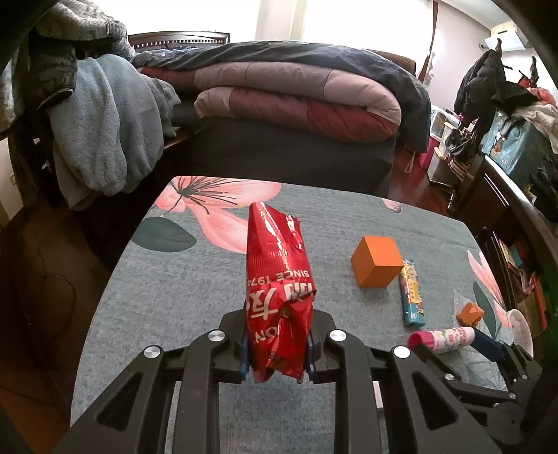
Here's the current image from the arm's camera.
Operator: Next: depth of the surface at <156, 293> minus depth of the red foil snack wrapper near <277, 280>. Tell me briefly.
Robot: Around 8.3 centimeters deeper.
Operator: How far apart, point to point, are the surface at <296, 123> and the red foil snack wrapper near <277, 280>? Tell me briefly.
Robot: Somewhere around 46.0 centimeters.
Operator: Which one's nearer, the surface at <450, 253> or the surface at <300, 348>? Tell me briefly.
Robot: The surface at <300, 348>, by the look of it.
